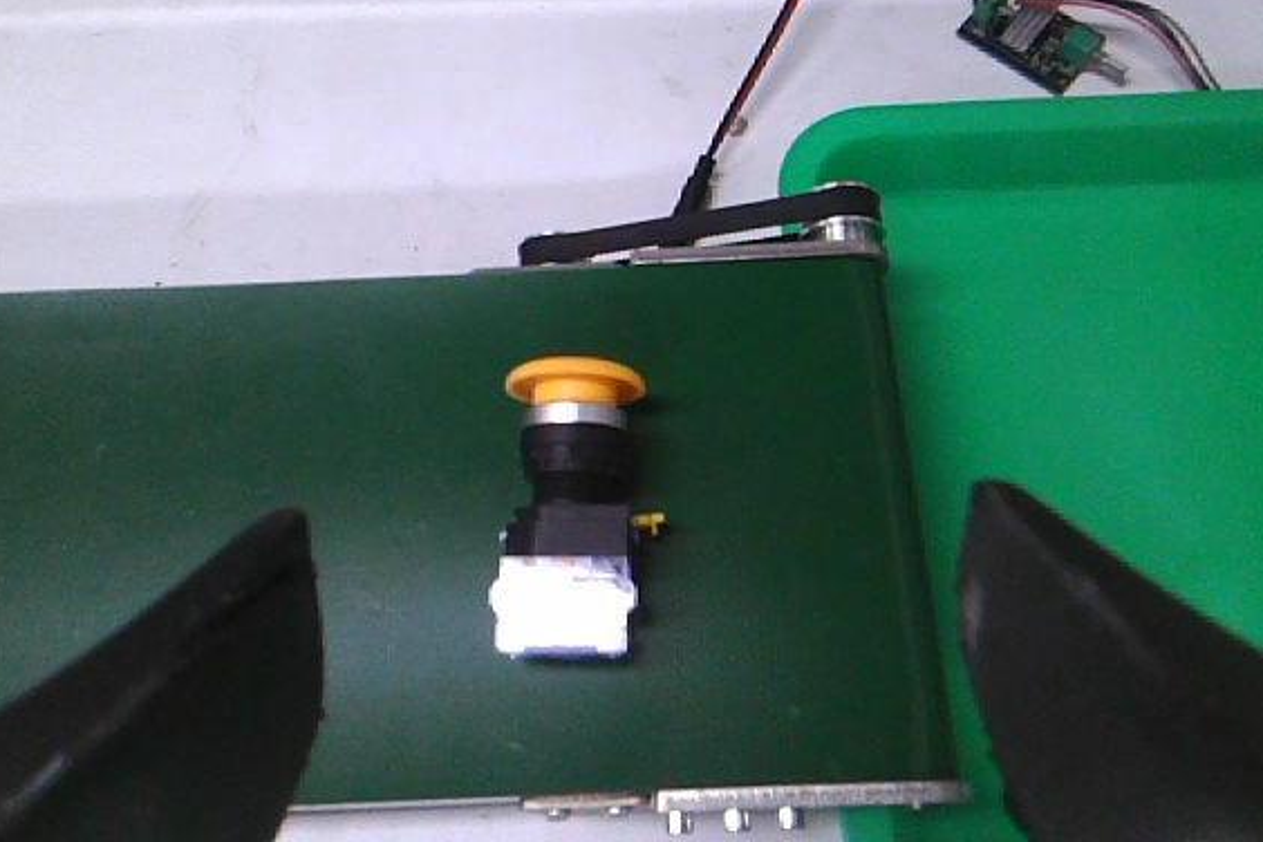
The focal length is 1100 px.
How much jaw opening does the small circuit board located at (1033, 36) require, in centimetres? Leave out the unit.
3.0

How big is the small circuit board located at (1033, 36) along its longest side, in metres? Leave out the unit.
0.050

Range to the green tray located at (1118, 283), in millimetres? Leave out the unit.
403

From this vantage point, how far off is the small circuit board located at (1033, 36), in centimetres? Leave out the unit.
44.4

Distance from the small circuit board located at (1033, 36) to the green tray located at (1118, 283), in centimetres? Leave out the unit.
10.8

